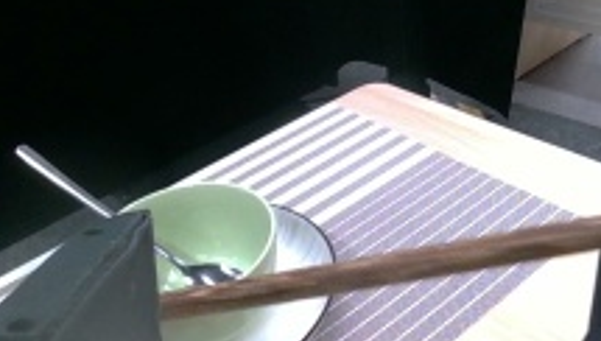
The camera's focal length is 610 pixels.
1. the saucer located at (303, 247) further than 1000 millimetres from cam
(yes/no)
no
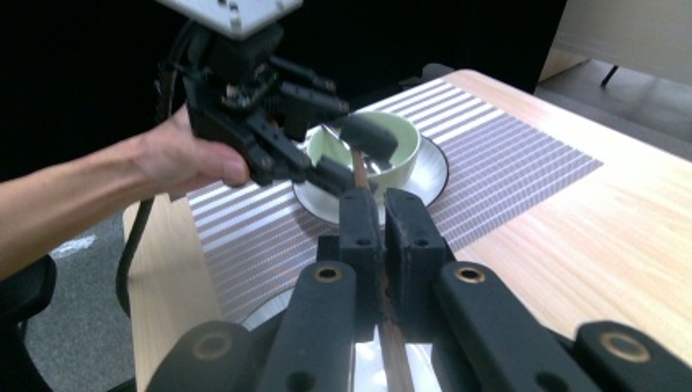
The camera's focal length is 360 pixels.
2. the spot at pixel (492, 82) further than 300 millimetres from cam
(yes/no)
yes
